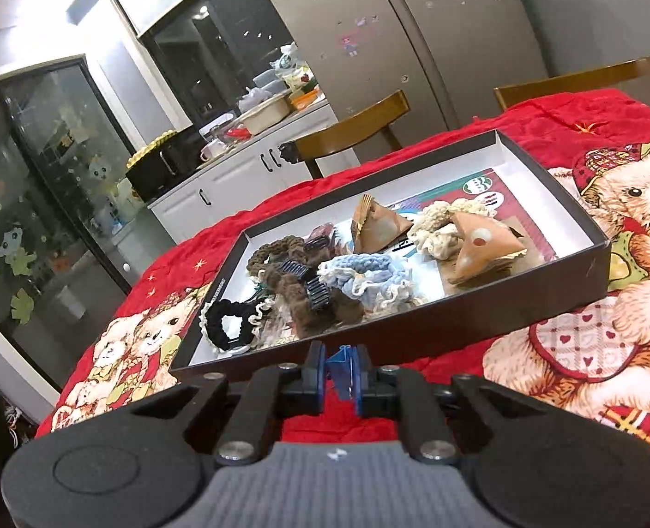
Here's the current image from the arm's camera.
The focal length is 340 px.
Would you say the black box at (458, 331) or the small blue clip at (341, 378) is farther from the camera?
the black box

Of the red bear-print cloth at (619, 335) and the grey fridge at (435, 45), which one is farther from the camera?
the grey fridge

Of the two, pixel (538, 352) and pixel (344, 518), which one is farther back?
pixel (538, 352)

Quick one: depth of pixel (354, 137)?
107.4 cm

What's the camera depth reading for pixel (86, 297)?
158.3 cm

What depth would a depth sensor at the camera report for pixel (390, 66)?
114.8 cm

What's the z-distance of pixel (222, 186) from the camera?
190.1 cm

